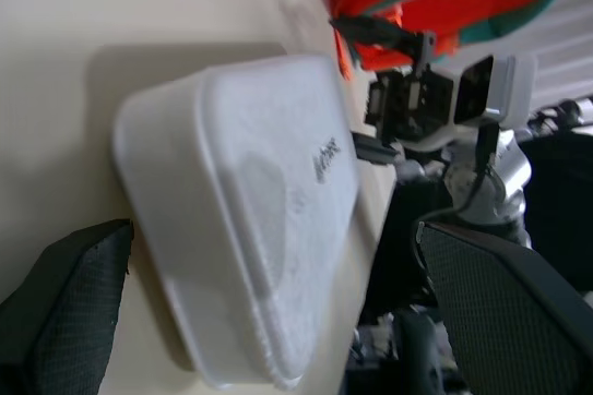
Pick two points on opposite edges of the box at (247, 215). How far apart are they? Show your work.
Actual size ≈ 7.8 cm
Opposite edges: (214, 66), (287, 388)
Size in pixels = √((287 − 214)² + (388 − 66)²) = 330 px
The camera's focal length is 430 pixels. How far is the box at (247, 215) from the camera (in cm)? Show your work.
Distance from the camera = focal length × actual size ÷ size in pixels = 430 × 7.8 ÷ 330 = 10.2 cm
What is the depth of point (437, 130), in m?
0.304
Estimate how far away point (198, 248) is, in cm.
9.6
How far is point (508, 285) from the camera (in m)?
0.069
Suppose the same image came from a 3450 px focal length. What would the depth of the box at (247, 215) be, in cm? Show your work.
Distance from the camera = focal length × actual size ÷ size in pixels = 3450 × 7.8 ÷ 330 = 81.5 cm
